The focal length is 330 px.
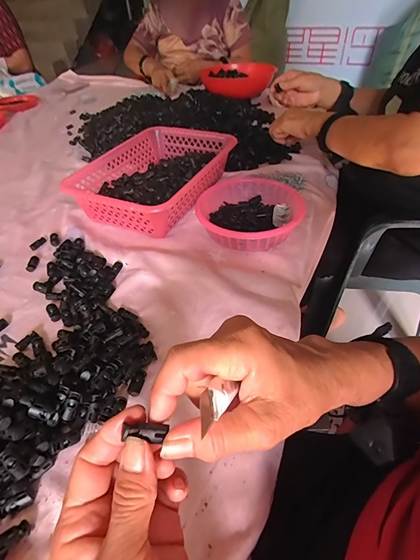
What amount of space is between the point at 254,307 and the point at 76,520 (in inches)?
11.70

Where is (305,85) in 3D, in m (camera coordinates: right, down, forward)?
(0.212, -0.434, 0.731)

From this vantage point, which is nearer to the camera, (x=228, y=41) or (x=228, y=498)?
(x=228, y=498)

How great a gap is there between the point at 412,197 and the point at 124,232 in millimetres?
512

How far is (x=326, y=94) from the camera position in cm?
74.7

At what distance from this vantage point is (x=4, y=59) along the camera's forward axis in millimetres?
1312

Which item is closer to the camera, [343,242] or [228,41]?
[343,242]

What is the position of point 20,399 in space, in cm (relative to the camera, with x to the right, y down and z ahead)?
(-18.0, 11.3, 31.0)

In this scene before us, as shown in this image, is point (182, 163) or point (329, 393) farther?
point (182, 163)

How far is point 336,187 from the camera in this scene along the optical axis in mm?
653

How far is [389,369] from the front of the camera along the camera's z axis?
25.8cm

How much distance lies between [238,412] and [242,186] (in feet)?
1.52

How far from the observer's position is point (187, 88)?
1.14 metres

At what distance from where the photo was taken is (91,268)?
481 millimetres

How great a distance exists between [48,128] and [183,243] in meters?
0.67

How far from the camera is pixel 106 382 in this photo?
0.35m

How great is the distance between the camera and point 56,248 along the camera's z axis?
1.746 ft

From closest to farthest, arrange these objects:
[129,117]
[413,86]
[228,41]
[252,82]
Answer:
[413,86]
[129,117]
[252,82]
[228,41]

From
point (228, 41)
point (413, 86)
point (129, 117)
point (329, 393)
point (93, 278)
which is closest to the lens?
point (329, 393)

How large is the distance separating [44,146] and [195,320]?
0.68 m

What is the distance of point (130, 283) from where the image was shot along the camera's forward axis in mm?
461

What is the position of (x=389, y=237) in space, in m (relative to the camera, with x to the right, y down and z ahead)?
(0.327, -0.077, 0.596)

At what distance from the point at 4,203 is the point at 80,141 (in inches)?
11.49
